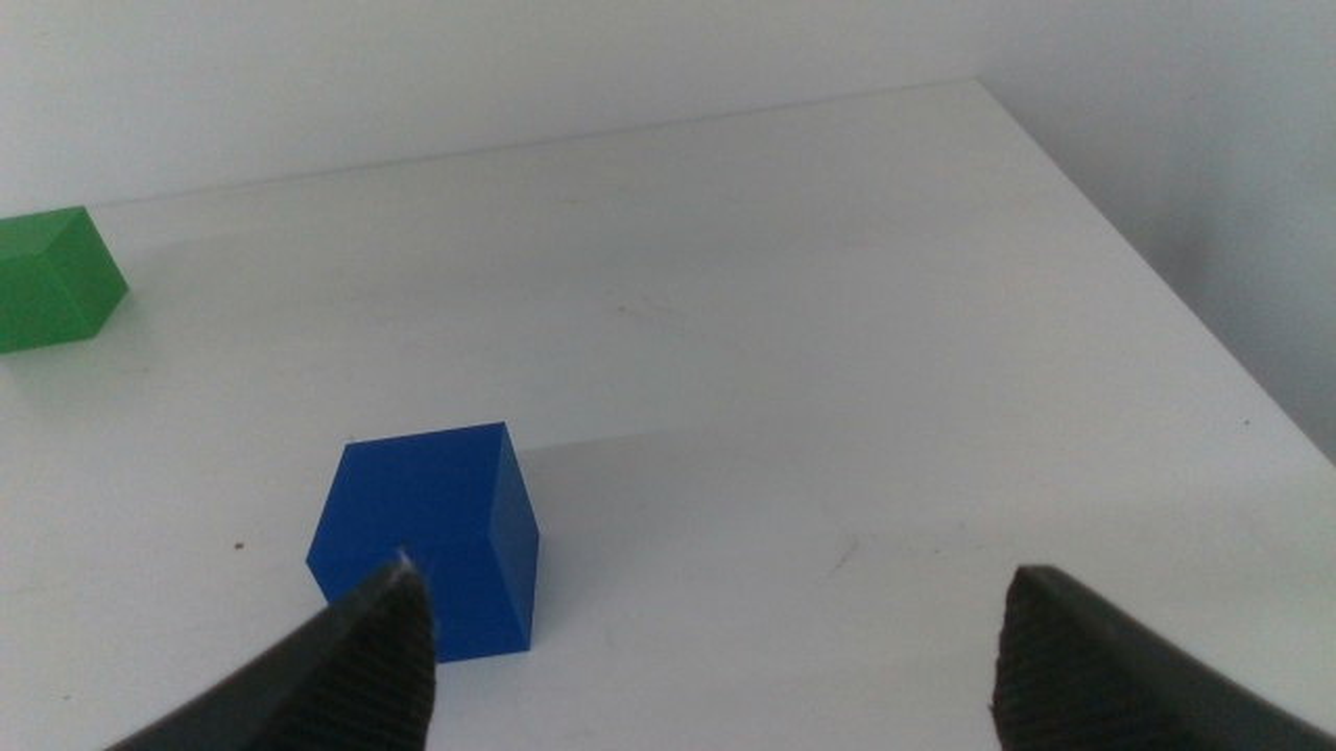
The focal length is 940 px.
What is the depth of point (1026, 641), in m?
0.11
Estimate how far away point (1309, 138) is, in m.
0.50
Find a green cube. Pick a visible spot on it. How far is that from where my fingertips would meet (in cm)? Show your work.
Where the fingertips would meet: pixel (712, 634), depth: about 11.9 cm
Green cube: pixel (63, 282), depth: about 46.9 cm
Forward = object depth - fingertip depth = 46.9 - 11.9 = 35.0 cm
Right of the fingertips: about -30.0 cm
Down from the fingertips: about -8.1 cm
Straight-line distance = sqrt(forward^2 + right^2 + down^2) = sqrt(35.0^2 + (-30.0)^2 + (-8.1)^2) = 46.8 cm
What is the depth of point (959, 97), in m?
0.58
